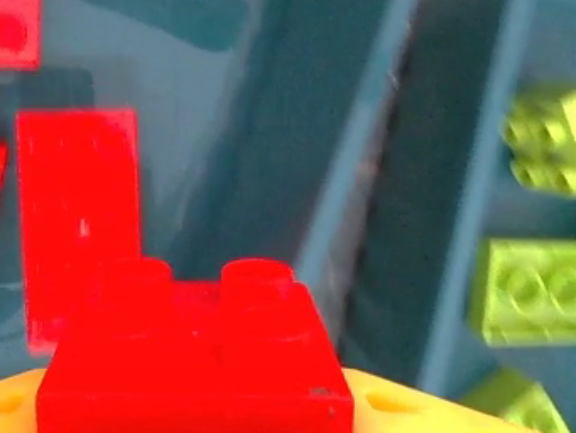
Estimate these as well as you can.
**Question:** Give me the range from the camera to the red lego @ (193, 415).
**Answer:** about 0.066 m

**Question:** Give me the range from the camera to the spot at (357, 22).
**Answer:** about 0.155 m

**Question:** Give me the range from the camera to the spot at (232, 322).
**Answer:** about 0.080 m

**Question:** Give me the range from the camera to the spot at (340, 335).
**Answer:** about 0.226 m

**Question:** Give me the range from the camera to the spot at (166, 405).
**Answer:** about 0.065 m

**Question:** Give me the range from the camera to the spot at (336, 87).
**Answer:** about 0.155 m

